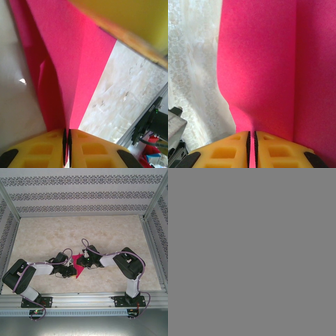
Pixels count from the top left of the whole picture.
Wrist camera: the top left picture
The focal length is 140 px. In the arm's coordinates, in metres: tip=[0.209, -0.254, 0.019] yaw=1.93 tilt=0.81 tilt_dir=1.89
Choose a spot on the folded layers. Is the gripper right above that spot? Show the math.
Folded layers: pixel (62, 63)
Going straight down, the gripper lands at: (60, 130)
Offset right in the picture ≈ 0.001 m
Offset up in the picture ≈ 0.050 m
Picture right, in the arm's axes = (cos(yaw), sin(yaw)) = (cos(1.93), sin(1.93)) = (-0.352, 0.936)
Picture up, in the arm's axes = (-sin(yaw), cos(yaw)) = (-0.936, -0.352)
Move = offset right * picture right + offset up * picture up = 0.001 * (-0.352, 0.936) + 0.050 * (-0.936, -0.352) = (-0.047, -0.017) m
New position = tip + move = (0.209, -0.254) + (-0.047, -0.017) = (0.162, -0.271) m
Distance to move = sqrt((-0.047)^2 + (-0.017)^2) = 0.050 m
Lined up (within 0.02 m)? 0.050 >= 0.02, so no
